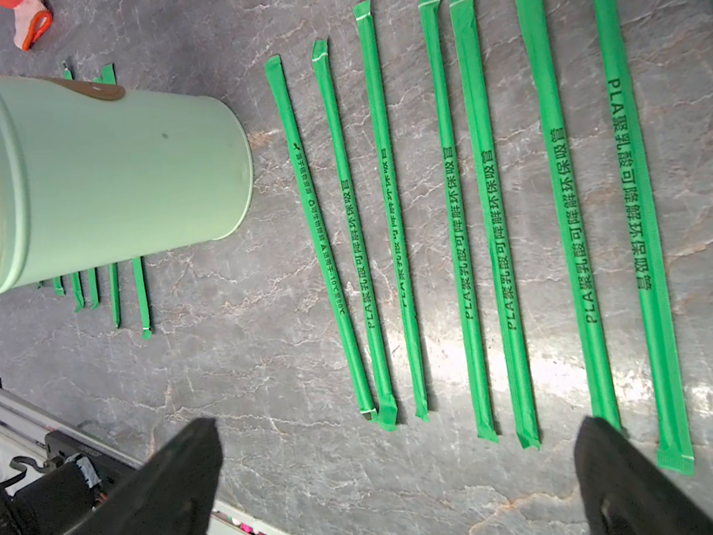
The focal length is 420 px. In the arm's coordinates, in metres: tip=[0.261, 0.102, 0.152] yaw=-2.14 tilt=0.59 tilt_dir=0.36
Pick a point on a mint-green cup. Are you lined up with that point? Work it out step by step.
Mint-green cup: pixel (41, 181)
Spot straight below the gripper: (522, 280)
Gap right in the picture ≈ -0.199 m
Gap up in the picture ≈ 0.048 m
Picture right, in the arm's axes = (cos(yaw), sin(yaw)) = (cos(-2.14), sin(-2.14)) = (-0.539, -0.842)
Picture up, in the arm's axes = (-sin(yaw), cos(yaw)) = (0.842, -0.539)
Move = gap right × picture right + gap up × picture up = -0.199 × (-0.539, -0.842) + 0.048 × (0.842, -0.539) = (0.148, 0.142) m
New position = tip + move = (0.261, 0.102) + (0.148, 0.142) = (0.409, 0.244) m
Distance to move = √(0.148² + 0.142²) = 0.205 m
Lined up (within 0.02 m)? 0.205 ≥ 0.02, so no
